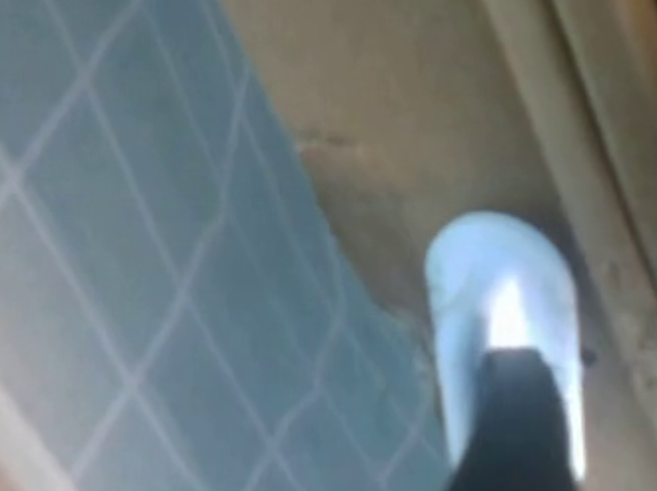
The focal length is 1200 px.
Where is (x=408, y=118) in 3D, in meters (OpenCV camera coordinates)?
(0.008, -0.013, 0.119)

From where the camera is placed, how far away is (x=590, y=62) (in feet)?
0.348

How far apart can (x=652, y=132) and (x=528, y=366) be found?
24 millimetres

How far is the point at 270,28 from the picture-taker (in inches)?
4.66

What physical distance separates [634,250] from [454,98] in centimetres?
2.3

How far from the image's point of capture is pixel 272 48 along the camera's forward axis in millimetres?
120

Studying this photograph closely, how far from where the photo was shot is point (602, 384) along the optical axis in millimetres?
131

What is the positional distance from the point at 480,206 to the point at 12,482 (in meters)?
0.103

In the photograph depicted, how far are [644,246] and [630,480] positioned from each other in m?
0.035

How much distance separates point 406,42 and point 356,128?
0.012m

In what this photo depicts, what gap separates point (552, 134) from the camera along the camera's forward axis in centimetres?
11.2

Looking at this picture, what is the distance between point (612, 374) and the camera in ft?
0.425

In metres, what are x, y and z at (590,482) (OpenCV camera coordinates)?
(0.031, 0.028, 0.141)

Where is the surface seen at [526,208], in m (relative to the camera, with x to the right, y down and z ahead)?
(0.020, -0.004, 0.121)

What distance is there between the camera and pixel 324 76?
0.391 feet

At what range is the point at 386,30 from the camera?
113mm

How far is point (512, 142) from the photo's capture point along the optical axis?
4.55 inches
